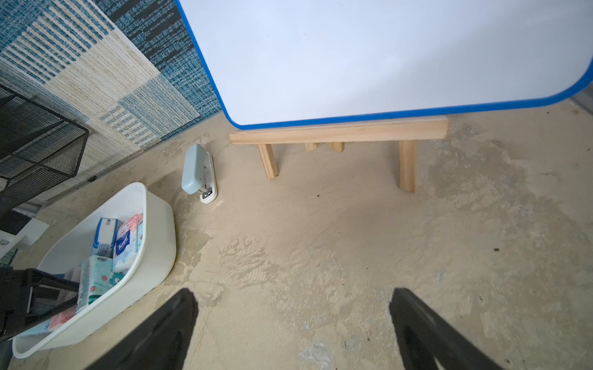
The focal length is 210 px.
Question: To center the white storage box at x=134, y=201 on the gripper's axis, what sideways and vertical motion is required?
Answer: left by 278 mm; down by 101 mm

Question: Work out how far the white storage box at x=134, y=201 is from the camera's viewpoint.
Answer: about 363 mm

